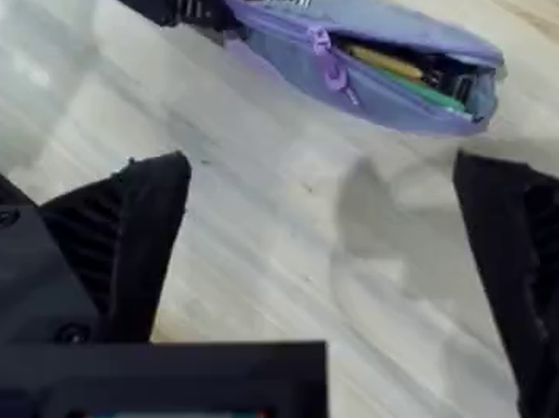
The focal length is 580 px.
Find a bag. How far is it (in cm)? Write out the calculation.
Pixel: (387, 64)
Endpoints: (235, 14), (495, 101)
Apparent size = √((495 - 235)² + (101 - 14)²) = 274 px
True size ≈ 19.4 cm
Distance = focal length · true size / apparent size = 580 · 19.4 / 274 = 41.1 cm
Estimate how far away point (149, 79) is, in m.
0.516
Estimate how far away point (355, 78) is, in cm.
38.6
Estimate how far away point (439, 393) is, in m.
0.464
